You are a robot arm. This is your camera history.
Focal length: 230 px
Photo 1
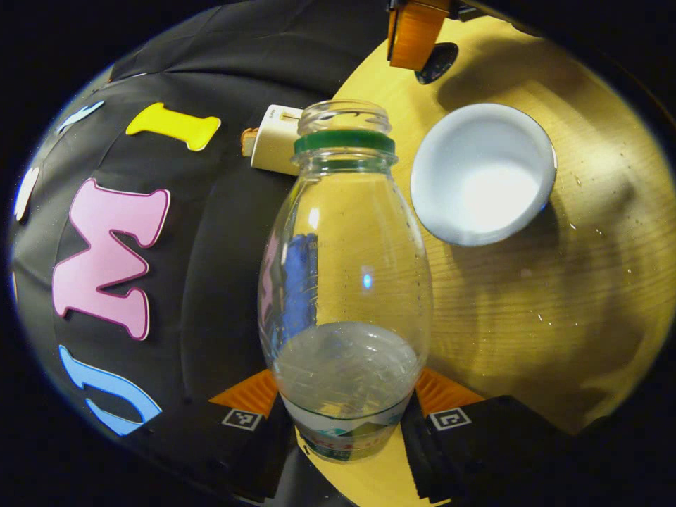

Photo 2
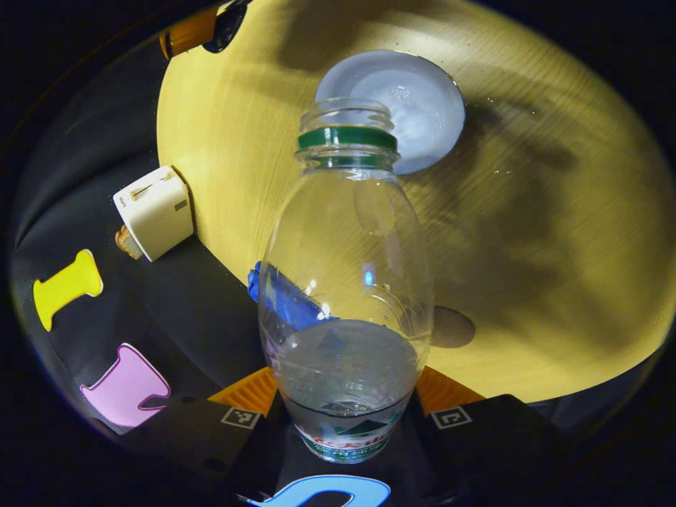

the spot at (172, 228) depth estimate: 0.433 meters
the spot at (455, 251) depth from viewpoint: 0.171 meters
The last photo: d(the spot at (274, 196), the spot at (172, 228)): 0.368 meters
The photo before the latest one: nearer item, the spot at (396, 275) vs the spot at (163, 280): the spot at (396, 275)
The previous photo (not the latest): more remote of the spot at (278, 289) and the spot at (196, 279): the spot at (196, 279)
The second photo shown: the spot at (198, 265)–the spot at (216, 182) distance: 0.285 meters
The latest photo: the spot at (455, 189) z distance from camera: 0.137 meters
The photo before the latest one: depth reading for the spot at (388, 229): 0.070 meters
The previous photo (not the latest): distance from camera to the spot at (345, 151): 0.069 meters
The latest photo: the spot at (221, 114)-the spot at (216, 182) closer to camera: the spot at (221, 114)
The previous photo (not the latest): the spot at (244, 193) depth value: 0.527 meters
